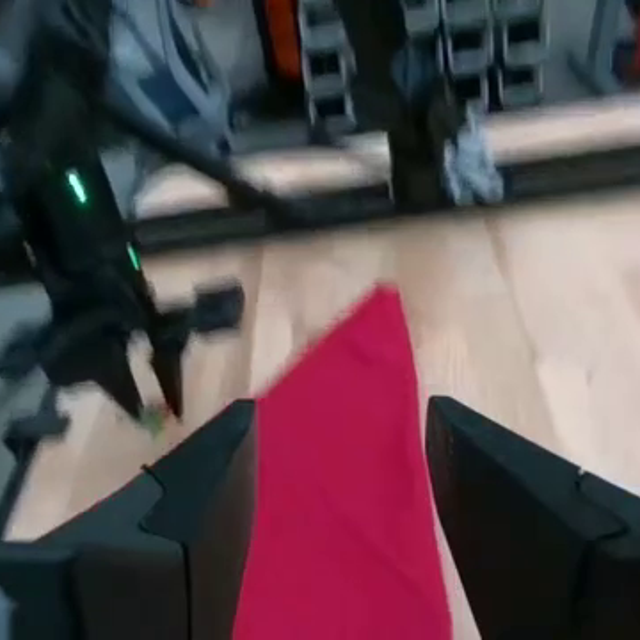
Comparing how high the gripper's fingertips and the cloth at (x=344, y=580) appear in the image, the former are higher.
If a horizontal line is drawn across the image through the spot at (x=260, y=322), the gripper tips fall below it.
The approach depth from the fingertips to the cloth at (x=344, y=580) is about 19 centimetres.
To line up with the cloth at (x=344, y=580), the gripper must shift right.
